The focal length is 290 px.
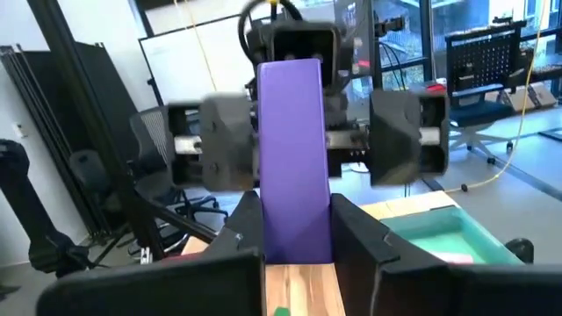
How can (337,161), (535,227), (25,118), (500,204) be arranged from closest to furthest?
(337,161), (535,227), (500,204), (25,118)

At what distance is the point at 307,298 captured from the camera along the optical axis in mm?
567

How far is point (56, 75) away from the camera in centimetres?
243.5

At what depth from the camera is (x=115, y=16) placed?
302.3cm

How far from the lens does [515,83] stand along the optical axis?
6.445ft

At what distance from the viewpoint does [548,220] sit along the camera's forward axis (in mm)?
1770

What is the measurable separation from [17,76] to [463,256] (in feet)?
10.321

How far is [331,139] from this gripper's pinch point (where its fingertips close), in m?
0.081

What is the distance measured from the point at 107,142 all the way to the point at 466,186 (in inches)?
99.29

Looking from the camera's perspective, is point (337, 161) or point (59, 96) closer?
point (337, 161)

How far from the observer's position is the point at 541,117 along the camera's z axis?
3.212 meters

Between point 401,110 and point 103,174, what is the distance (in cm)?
227.2

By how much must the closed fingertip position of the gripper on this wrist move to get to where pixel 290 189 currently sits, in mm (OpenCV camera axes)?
(-9, -8, -11)

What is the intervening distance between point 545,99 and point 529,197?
79.12 inches

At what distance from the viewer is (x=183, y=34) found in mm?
2968

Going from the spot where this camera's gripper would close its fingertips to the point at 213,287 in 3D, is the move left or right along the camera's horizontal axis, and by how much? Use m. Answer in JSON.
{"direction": "left", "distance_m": 0.020}

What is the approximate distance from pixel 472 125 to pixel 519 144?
0.607 m

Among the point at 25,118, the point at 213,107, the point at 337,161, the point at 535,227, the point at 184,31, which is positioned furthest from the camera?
the point at 184,31

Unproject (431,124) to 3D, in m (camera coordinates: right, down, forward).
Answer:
(0.100, -0.024, 0.196)

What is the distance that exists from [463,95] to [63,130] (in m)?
3.211

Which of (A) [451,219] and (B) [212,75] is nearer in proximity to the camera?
(A) [451,219]

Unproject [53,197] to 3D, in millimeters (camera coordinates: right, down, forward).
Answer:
(-2157, 363, 2599)

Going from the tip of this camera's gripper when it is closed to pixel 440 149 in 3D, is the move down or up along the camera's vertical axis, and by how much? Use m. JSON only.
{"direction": "up", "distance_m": 0.025}

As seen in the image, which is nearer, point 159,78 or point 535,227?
point 535,227

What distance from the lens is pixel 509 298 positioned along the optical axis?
38mm

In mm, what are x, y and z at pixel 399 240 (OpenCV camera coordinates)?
(28, 20, 70)

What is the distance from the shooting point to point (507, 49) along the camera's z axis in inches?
74.06
